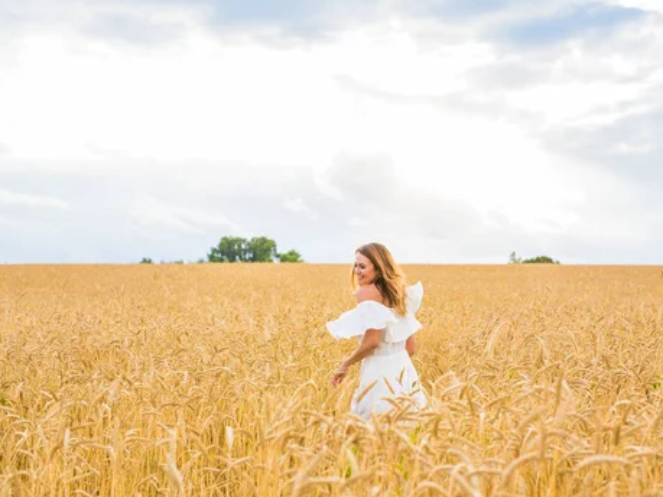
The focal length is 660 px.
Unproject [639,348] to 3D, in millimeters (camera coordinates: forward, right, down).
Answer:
(6286, 2988, 977)

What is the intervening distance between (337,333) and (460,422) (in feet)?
7.15

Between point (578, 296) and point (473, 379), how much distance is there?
12273 millimetres

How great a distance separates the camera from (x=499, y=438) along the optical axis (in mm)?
2902

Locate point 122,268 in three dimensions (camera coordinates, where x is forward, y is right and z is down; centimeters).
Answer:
(3449, -1066, 100)

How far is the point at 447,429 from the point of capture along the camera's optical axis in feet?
11.1

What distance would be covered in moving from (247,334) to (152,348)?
1.06m

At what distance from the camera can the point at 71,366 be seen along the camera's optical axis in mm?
6170

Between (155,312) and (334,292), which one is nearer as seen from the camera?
(155,312)

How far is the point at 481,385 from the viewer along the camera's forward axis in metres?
5.29

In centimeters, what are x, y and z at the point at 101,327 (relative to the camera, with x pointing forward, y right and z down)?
(860, -291, 100)

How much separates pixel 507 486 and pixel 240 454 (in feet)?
7.45

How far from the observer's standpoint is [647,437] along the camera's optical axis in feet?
9.65

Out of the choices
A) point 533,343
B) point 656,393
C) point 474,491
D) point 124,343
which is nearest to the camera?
point 474,491

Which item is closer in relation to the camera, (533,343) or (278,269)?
(533,343)

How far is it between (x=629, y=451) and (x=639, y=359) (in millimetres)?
2986

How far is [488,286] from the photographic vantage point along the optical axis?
2026cm

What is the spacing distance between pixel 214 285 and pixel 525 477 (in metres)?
18.2

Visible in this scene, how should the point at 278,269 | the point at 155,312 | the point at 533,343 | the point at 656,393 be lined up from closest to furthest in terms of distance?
the point at 656,393
the point at 533,343
the point at 155,312
the point at 278,269

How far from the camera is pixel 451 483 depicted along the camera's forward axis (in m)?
2.21

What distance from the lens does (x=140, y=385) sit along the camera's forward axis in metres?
4.71

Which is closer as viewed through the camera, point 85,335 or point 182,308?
point 85,335

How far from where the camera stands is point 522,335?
289 inches
